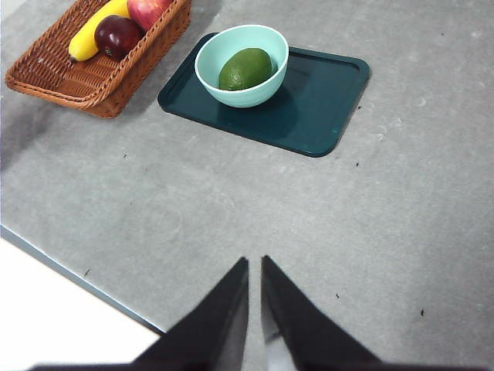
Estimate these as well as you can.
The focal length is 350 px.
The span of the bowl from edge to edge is 114mm.
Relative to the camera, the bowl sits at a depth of 451mm.
